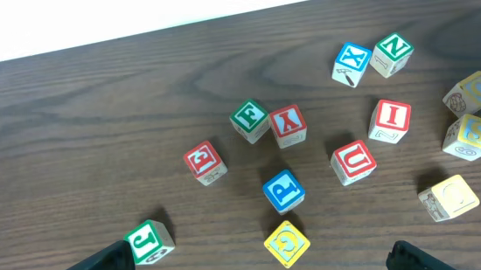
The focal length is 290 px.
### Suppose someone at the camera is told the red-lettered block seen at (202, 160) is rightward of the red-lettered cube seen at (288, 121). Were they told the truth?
no

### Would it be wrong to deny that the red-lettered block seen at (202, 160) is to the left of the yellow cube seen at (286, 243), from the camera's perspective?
yes

